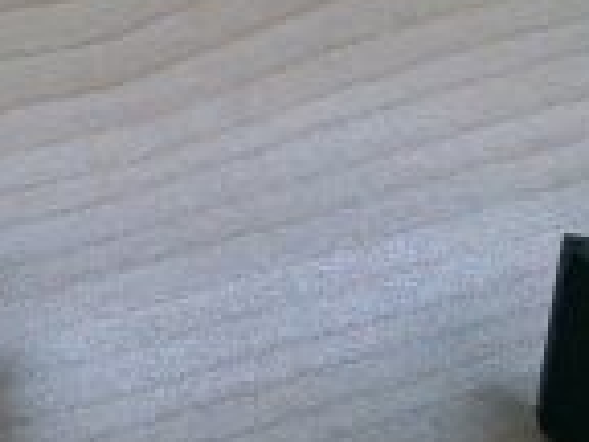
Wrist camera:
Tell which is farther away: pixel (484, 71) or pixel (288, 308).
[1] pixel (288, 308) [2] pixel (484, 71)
2
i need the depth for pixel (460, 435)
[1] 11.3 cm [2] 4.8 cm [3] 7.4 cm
1
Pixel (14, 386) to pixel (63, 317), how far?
1.1 cm
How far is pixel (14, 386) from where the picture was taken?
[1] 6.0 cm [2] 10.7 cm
2
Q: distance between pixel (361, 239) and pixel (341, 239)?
0.3 cm
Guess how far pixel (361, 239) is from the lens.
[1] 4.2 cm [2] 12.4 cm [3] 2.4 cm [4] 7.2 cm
2
